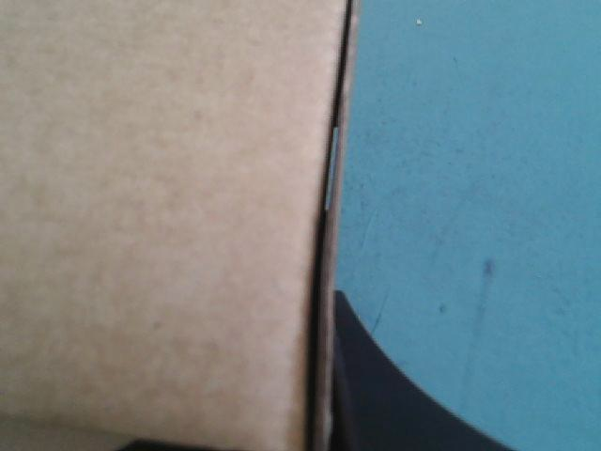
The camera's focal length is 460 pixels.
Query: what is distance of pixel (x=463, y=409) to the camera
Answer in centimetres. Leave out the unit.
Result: 24.8
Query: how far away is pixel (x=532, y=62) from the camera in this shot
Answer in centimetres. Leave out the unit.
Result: 32.3
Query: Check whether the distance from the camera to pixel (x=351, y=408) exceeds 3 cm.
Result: yes
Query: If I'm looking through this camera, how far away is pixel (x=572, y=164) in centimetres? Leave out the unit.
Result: 29.6
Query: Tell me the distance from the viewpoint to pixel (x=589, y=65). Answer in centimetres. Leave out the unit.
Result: 32.2
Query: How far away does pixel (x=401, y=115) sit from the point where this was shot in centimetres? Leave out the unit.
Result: 30.7
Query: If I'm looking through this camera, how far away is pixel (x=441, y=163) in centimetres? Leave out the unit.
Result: 29.5
